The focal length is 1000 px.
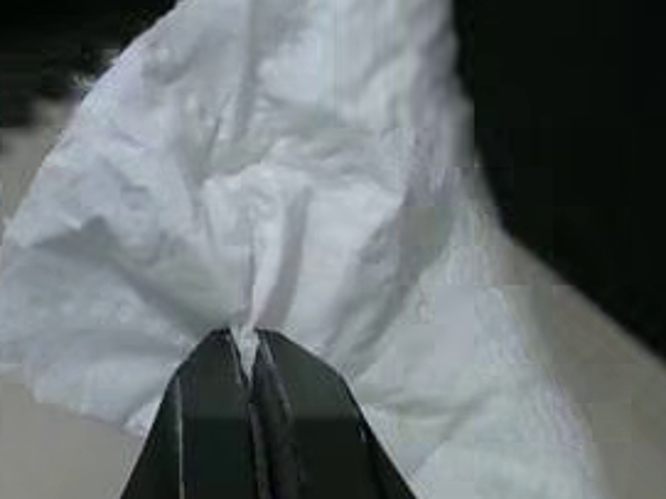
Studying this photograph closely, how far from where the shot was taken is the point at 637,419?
956 millimetres

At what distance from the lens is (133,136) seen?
12.0cm

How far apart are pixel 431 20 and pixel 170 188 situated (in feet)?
0.138

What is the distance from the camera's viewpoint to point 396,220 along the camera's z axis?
0.127 meters

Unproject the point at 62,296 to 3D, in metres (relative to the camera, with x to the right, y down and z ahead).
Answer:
(-0.033, 0.006, 0.119)

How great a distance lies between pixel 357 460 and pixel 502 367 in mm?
55

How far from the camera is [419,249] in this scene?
13.2 cm

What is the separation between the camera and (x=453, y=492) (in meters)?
0.122

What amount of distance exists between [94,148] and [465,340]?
54 mm

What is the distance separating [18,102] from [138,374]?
0.901 m

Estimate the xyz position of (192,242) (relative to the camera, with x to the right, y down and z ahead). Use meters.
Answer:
(-0.017, -0.001, 0.119)

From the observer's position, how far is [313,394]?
0.322 feet

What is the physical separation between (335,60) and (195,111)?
0.066 feet

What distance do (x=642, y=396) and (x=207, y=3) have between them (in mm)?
905

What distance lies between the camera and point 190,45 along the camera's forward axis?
5.01 inches

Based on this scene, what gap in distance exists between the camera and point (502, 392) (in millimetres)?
135

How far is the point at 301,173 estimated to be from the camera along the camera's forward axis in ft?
0.424

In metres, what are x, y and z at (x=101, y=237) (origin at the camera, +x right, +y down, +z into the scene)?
(-0.027, -0.001, 0.116)
